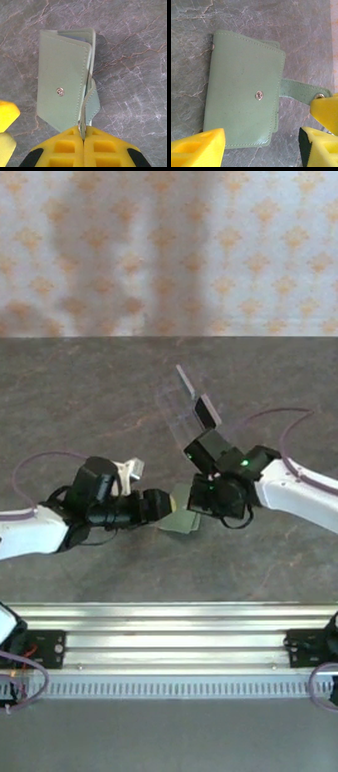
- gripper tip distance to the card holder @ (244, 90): 2.0 in
